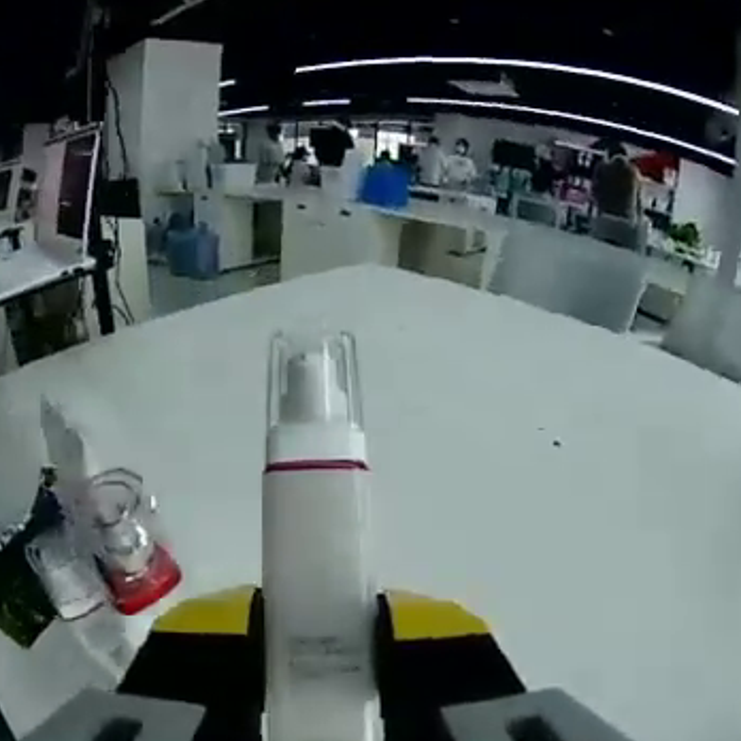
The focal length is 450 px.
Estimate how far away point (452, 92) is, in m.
4.62
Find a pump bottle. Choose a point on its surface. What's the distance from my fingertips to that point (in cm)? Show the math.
Where the fingertips would meet: at (363, 575), depth ≈ 12.8 cm
Pump bottle: at (318, 544), depth ≈ 10.3 cm
Ahead = object depth - fingertip depth = 10.3 - 12.8 = -2.5 cm
Right of the fingertips ≈ -1.3 cm
Down from the fingertips ≈ -1.9 cm
Straight-line distance = √(ahead² + right² + down²) = √((-2.5)² + (-1.3)² + (-1.9)²) = 3.4 cm
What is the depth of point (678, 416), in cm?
56.1
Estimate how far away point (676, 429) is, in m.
0.53
